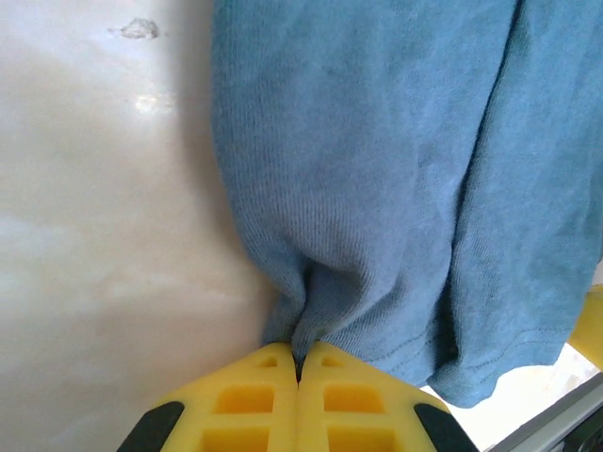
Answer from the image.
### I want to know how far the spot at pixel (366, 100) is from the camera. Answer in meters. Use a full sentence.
The z-distance from the camera to the spot at pixel (366, 100) is 0.078 meters.

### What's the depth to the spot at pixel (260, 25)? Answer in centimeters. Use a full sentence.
Looking through the camera, the spot at pixel (260, 25) is about 6.3 centimeters away.

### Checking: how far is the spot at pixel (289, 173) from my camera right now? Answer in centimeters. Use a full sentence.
The spot at pixel (289, 173) has a depth from the camera of 7.1 centimeters.

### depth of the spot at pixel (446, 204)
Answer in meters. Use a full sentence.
Looking through the camera, the spot at pixel (446, 204) is about 0.108 meters away.

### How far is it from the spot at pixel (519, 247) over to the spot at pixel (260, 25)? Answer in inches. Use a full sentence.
Measured in 3D, the distance from the spot at pixel (519, 247) to the spot at pixel (260, 25) is 4.8 inches.

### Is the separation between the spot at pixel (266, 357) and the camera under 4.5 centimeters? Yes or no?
no

